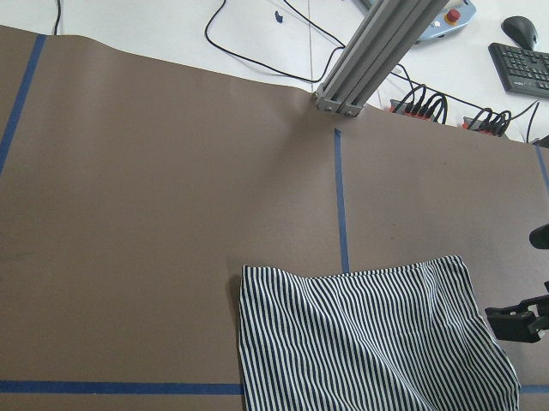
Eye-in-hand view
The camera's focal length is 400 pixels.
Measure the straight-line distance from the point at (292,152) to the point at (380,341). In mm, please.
262 mm
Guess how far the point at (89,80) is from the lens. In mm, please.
489 mm
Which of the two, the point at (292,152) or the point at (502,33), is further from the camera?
the point at (502,33)
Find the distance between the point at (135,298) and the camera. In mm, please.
407 mm
